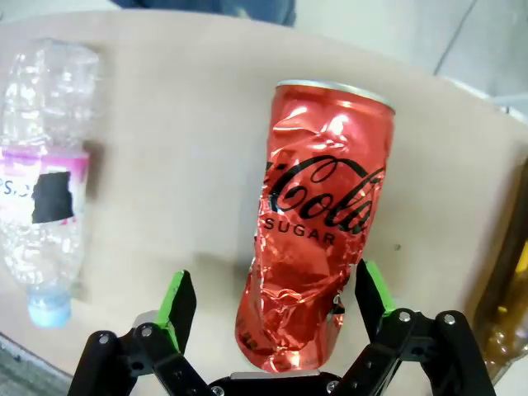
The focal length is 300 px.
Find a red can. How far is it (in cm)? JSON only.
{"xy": [331, 129], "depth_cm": 9.9}
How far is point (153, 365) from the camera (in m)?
0.08
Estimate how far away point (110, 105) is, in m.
0.15
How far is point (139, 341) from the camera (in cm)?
9.0
